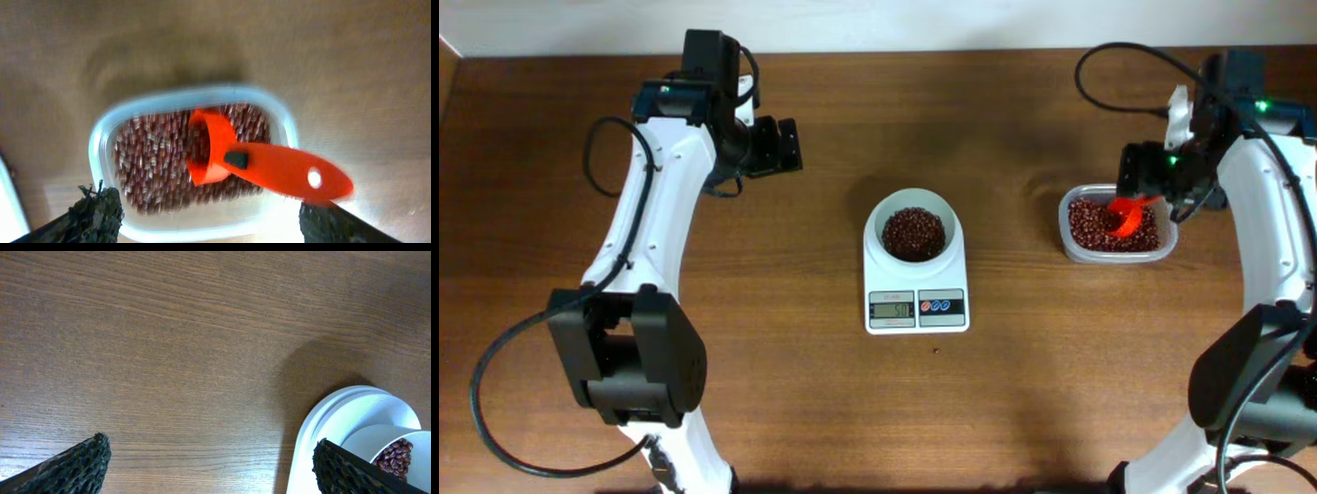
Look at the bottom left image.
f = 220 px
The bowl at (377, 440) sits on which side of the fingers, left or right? right
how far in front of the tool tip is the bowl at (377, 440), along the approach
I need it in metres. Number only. 0.083
